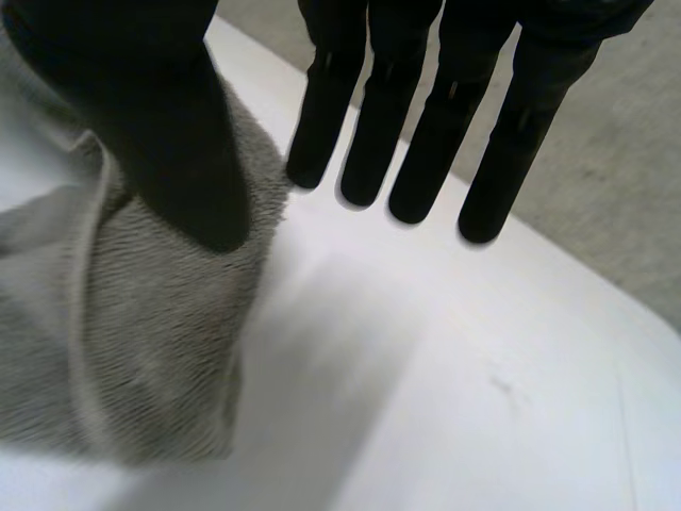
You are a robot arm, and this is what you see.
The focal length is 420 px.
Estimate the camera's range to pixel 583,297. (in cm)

Looks like 51.3 centimetres.

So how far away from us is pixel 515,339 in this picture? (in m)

0.364 metres.

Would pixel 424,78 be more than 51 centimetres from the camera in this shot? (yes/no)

Yes

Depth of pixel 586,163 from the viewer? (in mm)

Roughly 582 millimetres from the viewpoint.

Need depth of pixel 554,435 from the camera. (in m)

Around 0.301 metres.

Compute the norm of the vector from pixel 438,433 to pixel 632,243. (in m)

Straight line: 0.500 metres.

